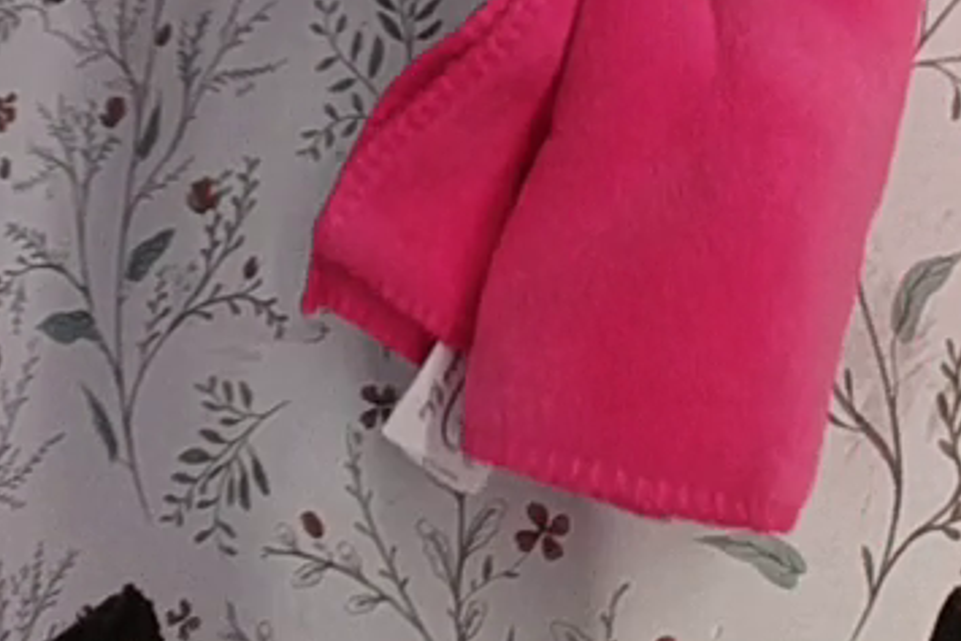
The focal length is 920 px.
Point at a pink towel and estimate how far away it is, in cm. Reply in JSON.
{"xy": [610, 193], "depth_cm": 15.9}
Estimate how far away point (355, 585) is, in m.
0.226
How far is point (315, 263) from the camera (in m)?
0.192
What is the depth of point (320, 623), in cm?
22.6
